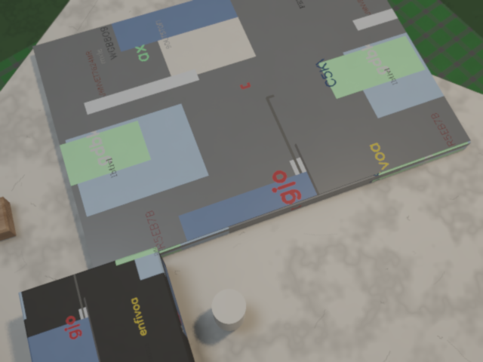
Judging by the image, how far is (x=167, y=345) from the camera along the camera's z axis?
25.3cm

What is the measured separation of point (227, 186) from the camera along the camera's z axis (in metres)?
0.315

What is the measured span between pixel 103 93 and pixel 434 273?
22.8 centimetres

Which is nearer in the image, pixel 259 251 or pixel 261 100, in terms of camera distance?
pixel 259 251

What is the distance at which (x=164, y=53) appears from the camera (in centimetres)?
35.0

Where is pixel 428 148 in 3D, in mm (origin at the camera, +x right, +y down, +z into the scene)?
(114, -20, 326)

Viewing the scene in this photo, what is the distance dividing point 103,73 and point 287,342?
201 mm

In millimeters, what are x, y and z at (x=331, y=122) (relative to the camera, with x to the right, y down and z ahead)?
(56, -36, 332)

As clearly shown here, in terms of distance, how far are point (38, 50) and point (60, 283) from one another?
6.57 inches

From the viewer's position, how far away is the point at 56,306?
0.850 feet

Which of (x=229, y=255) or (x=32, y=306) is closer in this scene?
(x=32, y=306)

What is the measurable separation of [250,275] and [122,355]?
0.284ft

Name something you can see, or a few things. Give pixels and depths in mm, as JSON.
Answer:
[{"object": "book", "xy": [235, 115], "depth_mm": 333}]

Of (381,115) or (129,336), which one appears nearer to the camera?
(129,336)

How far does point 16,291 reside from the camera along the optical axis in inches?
11.86

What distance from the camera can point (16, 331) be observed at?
29.3cm

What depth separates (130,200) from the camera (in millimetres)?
311

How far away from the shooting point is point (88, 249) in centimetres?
30.0
